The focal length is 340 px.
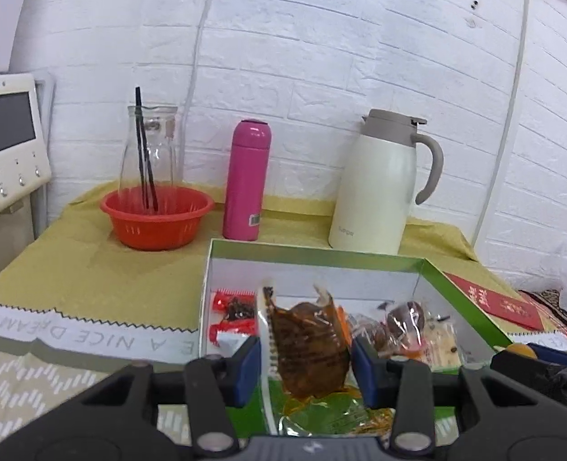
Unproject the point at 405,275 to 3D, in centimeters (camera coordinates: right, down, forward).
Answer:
(15.9, 5.8, 41.7)

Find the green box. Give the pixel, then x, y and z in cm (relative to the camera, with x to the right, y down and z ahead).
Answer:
(455, 297), at (19.6, 7.5, 34.6)

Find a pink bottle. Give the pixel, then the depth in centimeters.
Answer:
[244, 179], 52.6 centimeters

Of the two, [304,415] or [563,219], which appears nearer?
[304,415]

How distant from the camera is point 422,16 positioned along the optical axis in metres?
0.53

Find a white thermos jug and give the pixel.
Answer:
[380,184]

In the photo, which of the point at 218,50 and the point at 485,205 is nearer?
the point at 218,50

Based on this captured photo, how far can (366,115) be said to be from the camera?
59.1cm

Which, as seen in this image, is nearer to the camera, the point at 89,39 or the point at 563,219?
the point at 89,39

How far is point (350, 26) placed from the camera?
1.731 ft

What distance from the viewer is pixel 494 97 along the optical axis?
1.944 ft

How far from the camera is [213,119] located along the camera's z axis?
56.8 centimetres

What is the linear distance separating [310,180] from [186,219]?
0.862 feet

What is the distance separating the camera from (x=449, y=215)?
68.3 cm

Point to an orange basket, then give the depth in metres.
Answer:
(156, 220), 0.426 metres

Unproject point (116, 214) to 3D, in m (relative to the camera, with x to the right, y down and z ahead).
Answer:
(-0.229, -0.026, 0.423)

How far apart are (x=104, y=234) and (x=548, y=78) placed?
1.01 m

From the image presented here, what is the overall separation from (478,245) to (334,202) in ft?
1.25

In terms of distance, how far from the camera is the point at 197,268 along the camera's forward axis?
17.24 inches

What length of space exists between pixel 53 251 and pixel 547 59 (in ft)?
3.55

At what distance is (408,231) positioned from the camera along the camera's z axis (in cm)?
65.8
